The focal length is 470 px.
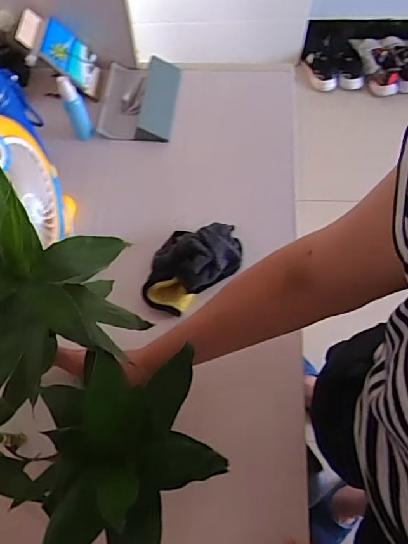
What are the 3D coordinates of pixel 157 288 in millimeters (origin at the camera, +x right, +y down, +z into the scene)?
(-68, 23, 675)

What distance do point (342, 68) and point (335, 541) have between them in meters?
1.639

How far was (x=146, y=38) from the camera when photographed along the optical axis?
1758 mm

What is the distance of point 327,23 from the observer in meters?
1.857

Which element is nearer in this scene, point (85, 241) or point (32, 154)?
point (85, 241)

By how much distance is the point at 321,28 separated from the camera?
1.874 metres

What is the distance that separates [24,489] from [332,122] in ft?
5.596

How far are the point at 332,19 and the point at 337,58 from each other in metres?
0.149

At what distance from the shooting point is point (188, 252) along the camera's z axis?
0.673 meters

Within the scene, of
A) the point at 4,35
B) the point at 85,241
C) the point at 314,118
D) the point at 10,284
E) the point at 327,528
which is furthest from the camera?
the point at 314,118

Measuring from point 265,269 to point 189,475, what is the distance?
22.3 cm

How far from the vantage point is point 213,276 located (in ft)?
2.234

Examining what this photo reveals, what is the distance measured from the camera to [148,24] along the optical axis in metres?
1.720

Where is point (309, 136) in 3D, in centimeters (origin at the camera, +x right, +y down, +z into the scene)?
(39.6, -51.2, 177.5)

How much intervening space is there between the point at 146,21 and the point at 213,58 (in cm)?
32.3

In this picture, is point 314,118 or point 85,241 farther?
point 314,118

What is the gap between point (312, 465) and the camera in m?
0.899

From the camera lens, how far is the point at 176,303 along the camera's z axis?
67.6cm

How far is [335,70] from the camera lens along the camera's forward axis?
1873 mm

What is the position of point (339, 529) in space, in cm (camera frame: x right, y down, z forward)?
(33.1, 63.1, 117.2)

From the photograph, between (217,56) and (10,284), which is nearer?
(10,284)

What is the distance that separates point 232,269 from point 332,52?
60.45 inches

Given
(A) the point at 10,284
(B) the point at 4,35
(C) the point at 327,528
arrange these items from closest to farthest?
(A) the point at 10,284
(B) the point at 4,35
(C) the point at 327,528
